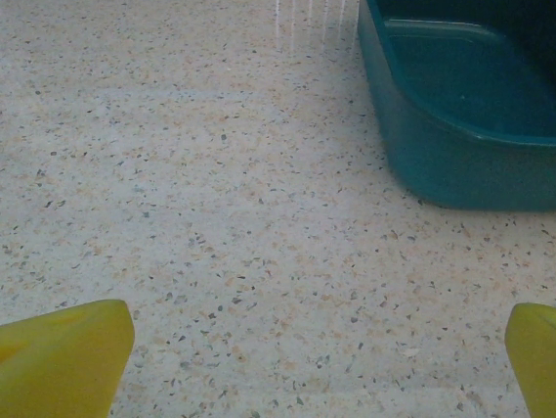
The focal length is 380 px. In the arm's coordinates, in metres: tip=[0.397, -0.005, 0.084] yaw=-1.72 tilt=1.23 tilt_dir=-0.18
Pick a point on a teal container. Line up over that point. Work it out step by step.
Teal container: pixel (495, 61)
Where the gripper would land: (301, 401)
Offset right in the picture ~ 0.157 m
Offset up in the picture ~ 0.260 m
Picture right, in the arm's axes = (cos(yaw), sin(yaw)) = (cos(-1.72), sin(-1.72)) = (-0.149, -0.989)
Picture up, in the arm's axes = (-sin(yaw), cos(yaw)) = (0.989, -0.149)
Move = offset right * picture right + offset up * picture up = 0.157 * (-0.149, -0.989) + 0.260 * (0.989, -0.149) = (0.234, -0.194) m
Goal = tip + move = (0.397, -0.005) + (0.234, -0.194) = (0.631, -0.199) m
Distance to move = sqrt(0.234**2 + (-0.194)**2) = 0.304 m
Lined up before moving (within 0.02 m)? 0.304 >= 0.02, so no
